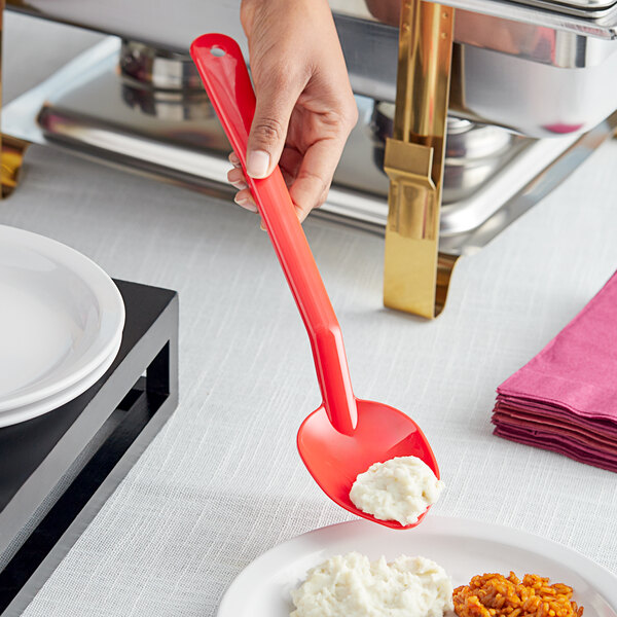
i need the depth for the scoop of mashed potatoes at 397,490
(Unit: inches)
35.8 inches.

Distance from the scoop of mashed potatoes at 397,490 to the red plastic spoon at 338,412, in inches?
2.8 inches.

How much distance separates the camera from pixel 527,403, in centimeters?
104.3 centimeters.

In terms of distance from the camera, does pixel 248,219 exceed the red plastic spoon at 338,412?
Yes.

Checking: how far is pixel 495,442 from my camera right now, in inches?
41.5 inches.

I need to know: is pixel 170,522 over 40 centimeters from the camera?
Yes.

